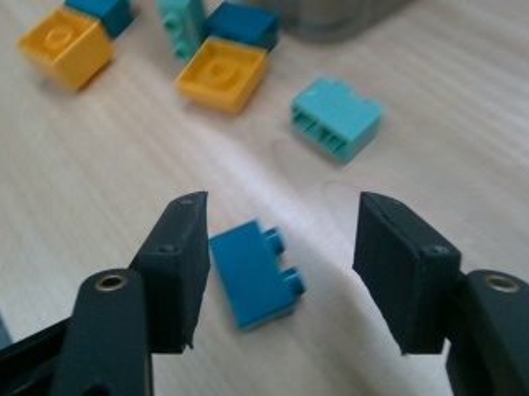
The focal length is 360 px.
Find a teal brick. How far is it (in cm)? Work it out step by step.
Pixel: (334, 116)
Endpoints: (302, 91), (367, 141)
Apparent span = √((367 - 302)² + (141 - 91)²) = 82 px
Physical span ≈ 3.3 cm
Distance = focal length · physical span / apparent span = 360 · 3.3 / 82 = 14.5 cm
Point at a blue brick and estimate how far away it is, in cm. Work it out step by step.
Pixel: (260, 276)
Endpoints: (239, 227), (275, 316)
Apparent span = √((275 - 239)² + (316 - 227)²) = 96 px
Physical span ≈ 3.1 cm
Distance = focal length · physical span / apparent span = 360 · 3.1 / 96 = 11.6 cm
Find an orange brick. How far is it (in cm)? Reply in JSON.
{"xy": [223, 75], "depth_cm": 16.8}
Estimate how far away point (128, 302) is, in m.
0.060
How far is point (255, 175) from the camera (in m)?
0.150
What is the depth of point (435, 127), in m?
0.150
